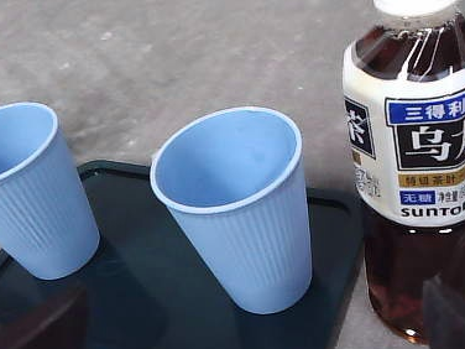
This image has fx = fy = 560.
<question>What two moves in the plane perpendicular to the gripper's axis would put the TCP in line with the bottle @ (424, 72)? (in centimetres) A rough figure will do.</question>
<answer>The gripper should go 6 cm to the right and 3 cm up.</answer>
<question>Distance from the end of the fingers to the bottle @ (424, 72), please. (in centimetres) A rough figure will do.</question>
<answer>I estimate 12 cm.</answer>
